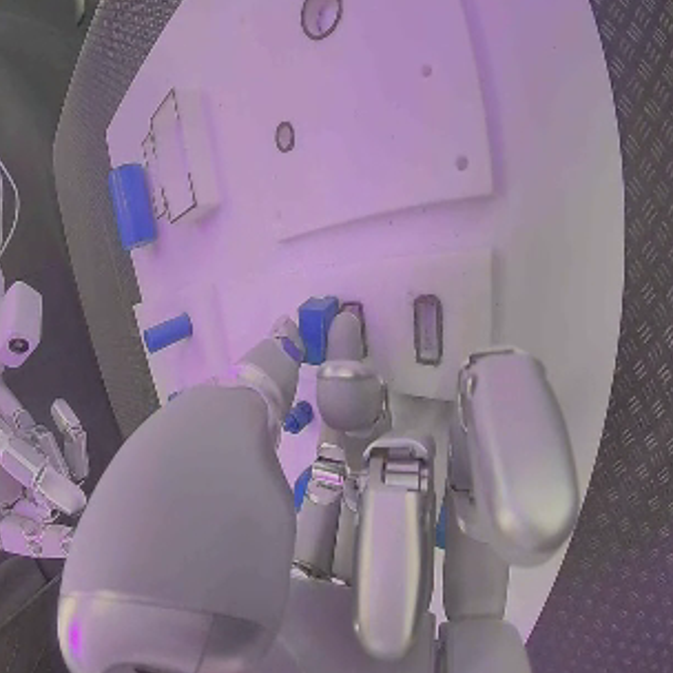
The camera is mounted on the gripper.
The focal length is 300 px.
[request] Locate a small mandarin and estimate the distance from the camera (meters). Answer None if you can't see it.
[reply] None
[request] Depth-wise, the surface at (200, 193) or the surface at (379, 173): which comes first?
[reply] the surface at (379, 173)
